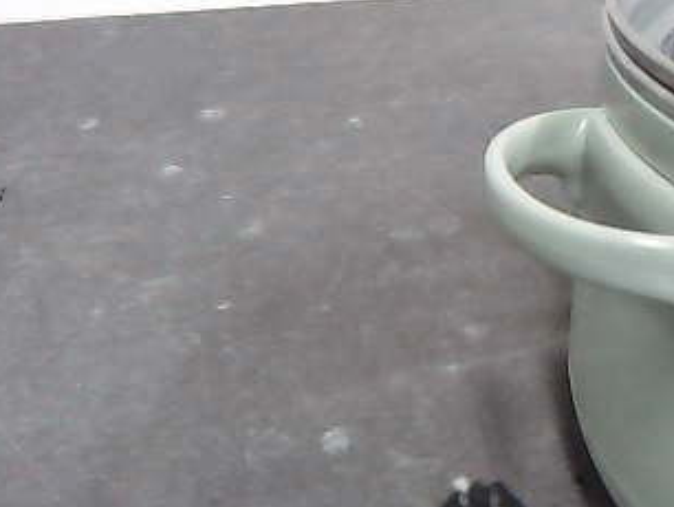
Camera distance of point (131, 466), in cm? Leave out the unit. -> 32.0
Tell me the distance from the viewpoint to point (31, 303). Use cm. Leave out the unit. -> 41.4
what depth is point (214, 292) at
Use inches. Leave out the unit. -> 16.0
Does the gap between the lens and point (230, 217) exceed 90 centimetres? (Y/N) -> N.
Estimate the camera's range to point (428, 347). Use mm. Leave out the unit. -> 358
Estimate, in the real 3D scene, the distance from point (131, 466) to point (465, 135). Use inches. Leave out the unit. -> 10.6
